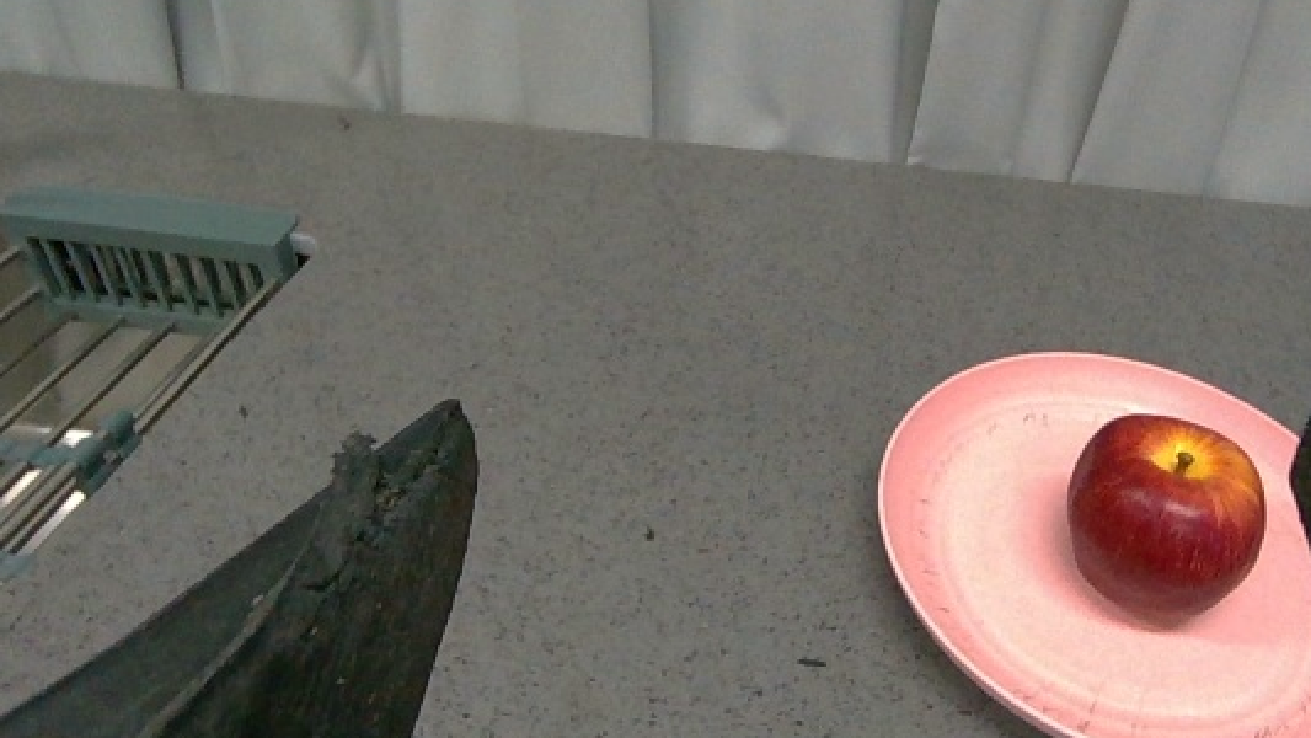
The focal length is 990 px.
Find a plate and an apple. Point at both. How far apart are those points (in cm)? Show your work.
Plate: at (1238, 692), depth ≈ 39.0 cm
Apple: at (1167, 512), depth ≈ 38.0 cm
Difference across the image ≈ 8.2 cm
Depth difference = 39.0 - 38.0 = 1.0 cm
Distance = √(difference across the image² + depth difference²) = √(8.2² + 1.0²) = 8.3 cm
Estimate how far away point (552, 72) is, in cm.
75.6
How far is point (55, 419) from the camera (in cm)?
54.7
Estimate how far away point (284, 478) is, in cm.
46.0
